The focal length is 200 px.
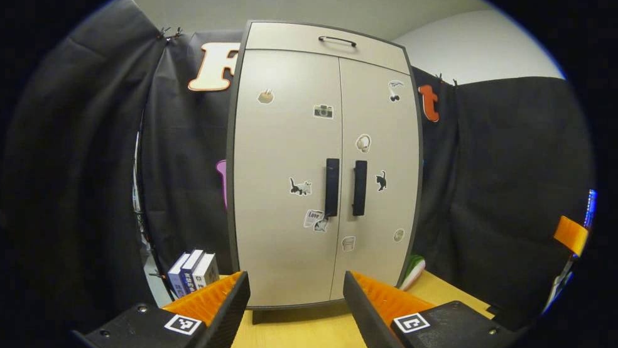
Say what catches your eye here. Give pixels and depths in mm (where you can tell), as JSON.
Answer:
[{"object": "desk", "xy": [296, 347]}, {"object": "cabinet", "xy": [296, 146], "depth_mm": 437}]

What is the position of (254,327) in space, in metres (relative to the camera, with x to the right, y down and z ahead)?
(-0.168, 0.562, 0.449)

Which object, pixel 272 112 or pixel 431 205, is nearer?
pixel 272 112

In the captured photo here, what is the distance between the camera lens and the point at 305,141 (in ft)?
1.447

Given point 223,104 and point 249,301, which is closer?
point 249,301

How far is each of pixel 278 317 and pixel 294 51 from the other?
3.055 ft

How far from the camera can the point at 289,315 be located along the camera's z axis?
1.757ft

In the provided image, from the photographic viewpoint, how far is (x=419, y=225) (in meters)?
1.006

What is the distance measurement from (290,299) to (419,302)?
499 mm

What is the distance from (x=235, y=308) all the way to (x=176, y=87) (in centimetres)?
88.9

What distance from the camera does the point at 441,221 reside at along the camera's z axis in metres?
1.045

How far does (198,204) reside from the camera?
699 mm

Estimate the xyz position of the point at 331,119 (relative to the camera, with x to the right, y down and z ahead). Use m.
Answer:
(0.053, -0.145, 0.455)

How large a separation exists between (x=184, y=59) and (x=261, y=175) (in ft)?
2.469

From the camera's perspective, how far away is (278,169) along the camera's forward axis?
429mm

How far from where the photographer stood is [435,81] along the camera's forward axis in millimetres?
975

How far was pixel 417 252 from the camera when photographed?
3.377 ft

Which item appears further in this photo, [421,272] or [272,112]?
[421,272]
